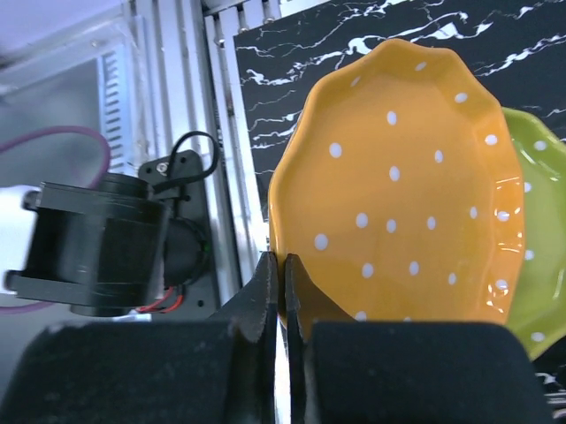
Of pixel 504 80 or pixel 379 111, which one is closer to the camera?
pixel 379 111

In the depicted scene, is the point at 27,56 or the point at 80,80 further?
the point at 27,56

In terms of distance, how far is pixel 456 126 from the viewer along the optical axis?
0.657 ft

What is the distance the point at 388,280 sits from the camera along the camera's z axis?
0.581 ft

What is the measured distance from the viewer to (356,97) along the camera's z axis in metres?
0.173

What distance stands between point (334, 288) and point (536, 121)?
0.191 meters

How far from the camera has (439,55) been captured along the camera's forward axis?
181 millimetres

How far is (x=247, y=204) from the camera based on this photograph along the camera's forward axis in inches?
13.36

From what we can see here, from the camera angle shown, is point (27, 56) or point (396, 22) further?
point (27, 56)

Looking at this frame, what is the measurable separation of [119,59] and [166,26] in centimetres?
6.8

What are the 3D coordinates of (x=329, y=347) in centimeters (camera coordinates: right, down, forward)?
(0.4, 1.2, 3.3)

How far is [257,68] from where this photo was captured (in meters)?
0.348

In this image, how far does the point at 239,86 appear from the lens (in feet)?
1.166

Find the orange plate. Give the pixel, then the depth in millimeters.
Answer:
(398,194), 180 millimeters

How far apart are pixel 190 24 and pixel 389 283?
36.3cm

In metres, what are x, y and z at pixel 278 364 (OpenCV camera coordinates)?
(-0.002, 0.037, 0.086)

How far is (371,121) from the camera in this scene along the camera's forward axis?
0.577 ft

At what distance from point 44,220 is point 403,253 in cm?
20.2
